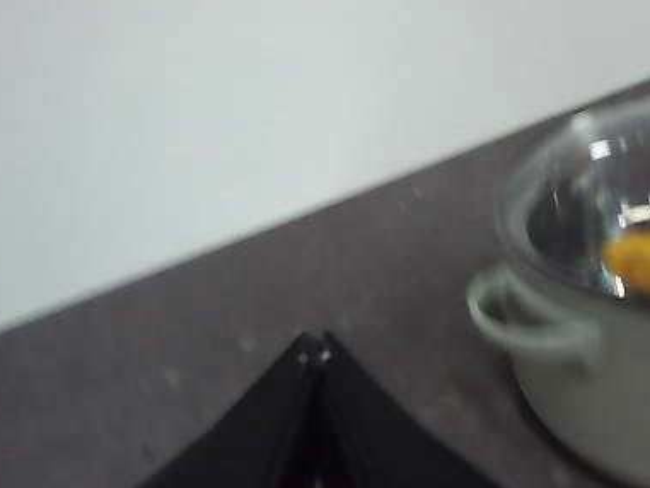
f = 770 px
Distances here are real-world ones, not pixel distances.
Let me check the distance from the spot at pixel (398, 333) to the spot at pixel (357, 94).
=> 30.8 cm
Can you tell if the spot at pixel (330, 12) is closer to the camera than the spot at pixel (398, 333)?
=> no
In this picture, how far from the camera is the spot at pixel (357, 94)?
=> 81.3 cm
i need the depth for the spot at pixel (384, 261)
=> 70.2 cm
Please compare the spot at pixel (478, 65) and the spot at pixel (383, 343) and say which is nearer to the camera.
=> the spot at pixel (383, 343)
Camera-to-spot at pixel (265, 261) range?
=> 76.1 cm
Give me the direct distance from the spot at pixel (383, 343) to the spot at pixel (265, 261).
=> 19.9 cm
